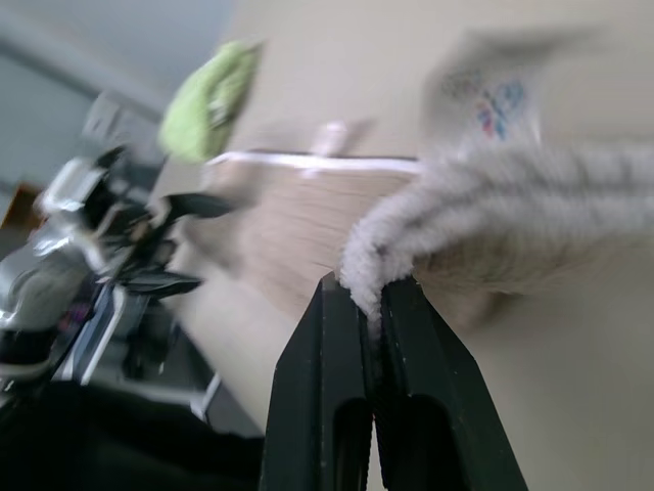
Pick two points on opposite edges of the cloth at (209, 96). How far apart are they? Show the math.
Real size ~ 16.9 cm
Endpoints: (182, 159), (234, 42)
Size in pixels = sqrt((234 - 182)**2 + (159 - 42)**2) = 128 px
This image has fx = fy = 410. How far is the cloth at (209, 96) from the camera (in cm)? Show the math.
Depth = focal length * real size / size in pixels = 410 * 16.9 / 128 = 54.1 cm
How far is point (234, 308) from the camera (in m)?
0.344
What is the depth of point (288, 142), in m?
0.357
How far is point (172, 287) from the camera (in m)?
0.329
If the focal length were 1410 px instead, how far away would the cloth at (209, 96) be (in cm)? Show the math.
Depth = focal length * real size / size in pixels = 1410 * 16.9 / 128 = 186.2 cm
